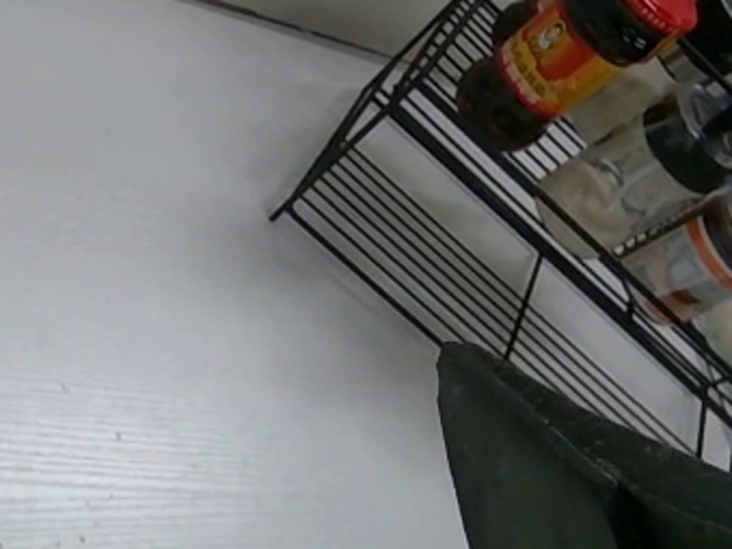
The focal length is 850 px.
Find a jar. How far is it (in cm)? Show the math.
Position in the image: (620, 5)
Opposite edges: (540, 13), (601, 83)
Apparent size = √((601 − 540)² + (83 − 13)²) = 93 px
True size ≈ 5.4 cm
Depth = focal length × true size / apparent size = 850 × 5.4 / 93 = 49.4 cm
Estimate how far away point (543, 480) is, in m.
0.102
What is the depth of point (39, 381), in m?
0.469
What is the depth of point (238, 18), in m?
0.701
